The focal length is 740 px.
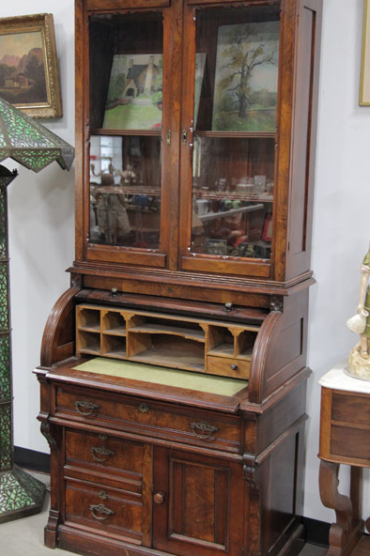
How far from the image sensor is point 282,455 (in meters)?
2.96

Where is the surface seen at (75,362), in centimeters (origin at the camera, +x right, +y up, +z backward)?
(-48, -37, -322)

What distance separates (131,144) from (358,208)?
3.18 feet

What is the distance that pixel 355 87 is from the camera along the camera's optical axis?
9.57 feet

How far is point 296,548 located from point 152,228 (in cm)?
149

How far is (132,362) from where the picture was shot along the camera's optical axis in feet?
10.5

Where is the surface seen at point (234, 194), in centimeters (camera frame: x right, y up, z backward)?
(19, 32, -284)

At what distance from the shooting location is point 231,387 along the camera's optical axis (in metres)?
2.88

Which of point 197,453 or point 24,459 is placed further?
point 24,459

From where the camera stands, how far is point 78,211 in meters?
3.14

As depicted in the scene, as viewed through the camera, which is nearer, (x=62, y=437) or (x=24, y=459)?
(x=62, y=437)

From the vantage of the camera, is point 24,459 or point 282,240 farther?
point 24,459

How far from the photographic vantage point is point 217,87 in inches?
111

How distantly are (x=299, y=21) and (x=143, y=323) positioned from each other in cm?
140

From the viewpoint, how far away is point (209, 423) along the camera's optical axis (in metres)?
2.78

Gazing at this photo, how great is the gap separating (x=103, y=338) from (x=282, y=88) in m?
1.30

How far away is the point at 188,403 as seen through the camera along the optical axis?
2.77m

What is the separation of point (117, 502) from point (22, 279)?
136cm

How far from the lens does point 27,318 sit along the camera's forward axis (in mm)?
3895

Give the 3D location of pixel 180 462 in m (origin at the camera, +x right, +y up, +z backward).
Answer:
(-0.02, -0.72, -2.88)

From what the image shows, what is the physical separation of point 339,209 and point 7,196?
5.02 ft
